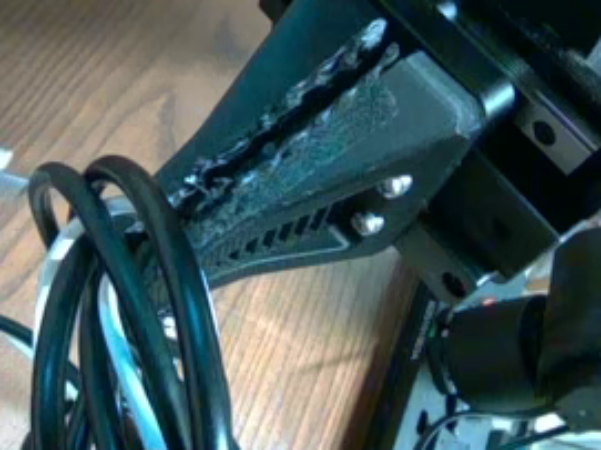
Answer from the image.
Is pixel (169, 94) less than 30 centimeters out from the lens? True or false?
false
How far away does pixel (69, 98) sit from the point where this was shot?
35.4 centimeters
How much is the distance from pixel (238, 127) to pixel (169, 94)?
25.9 centimeters
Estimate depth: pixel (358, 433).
42.0 centimeters
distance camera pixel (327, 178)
14.8 centimeters
